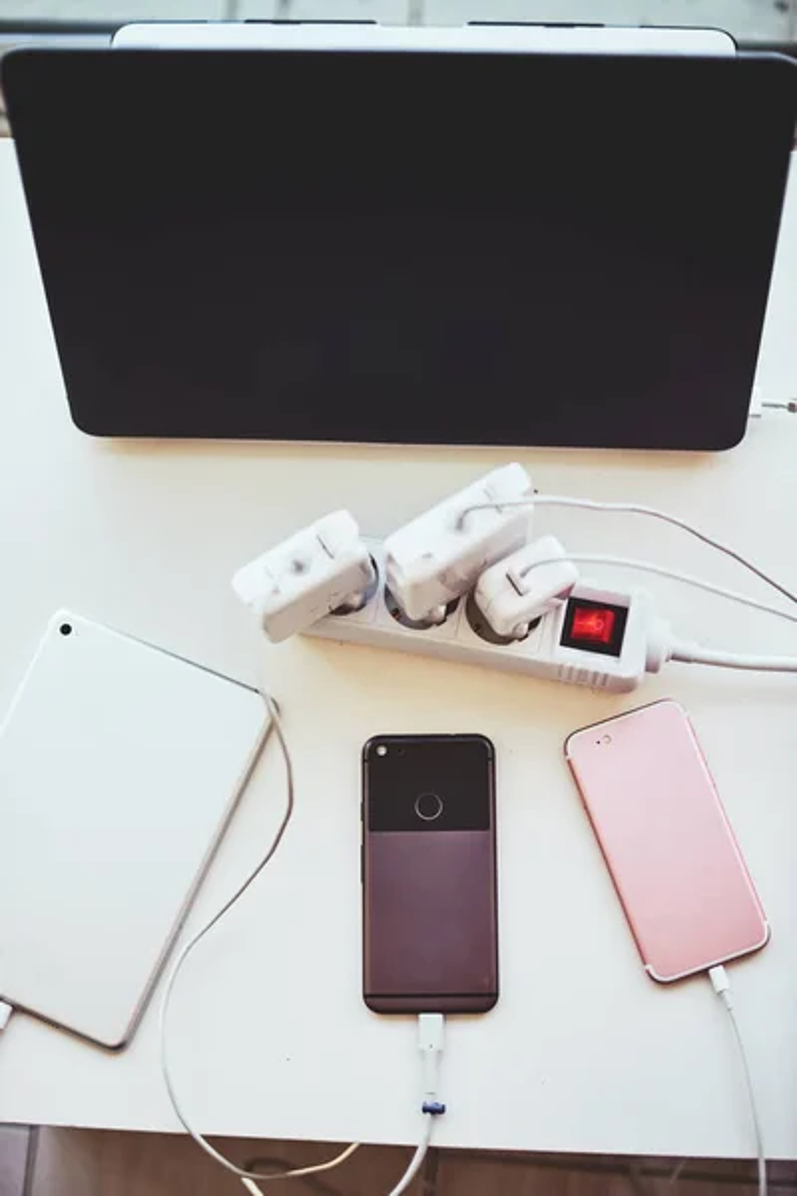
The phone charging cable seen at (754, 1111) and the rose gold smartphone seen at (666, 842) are 5.5 inches apart.
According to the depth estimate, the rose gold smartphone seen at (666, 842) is 38.0 inches from the camera.
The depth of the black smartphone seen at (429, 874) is 38.1 inches.
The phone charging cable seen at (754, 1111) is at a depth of 36.6 inches.
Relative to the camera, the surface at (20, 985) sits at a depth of 37.5 inches.
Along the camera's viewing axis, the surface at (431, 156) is 36.7 inches out.
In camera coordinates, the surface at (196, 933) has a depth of 37.9 inches.
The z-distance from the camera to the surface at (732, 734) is 38.9 inches.
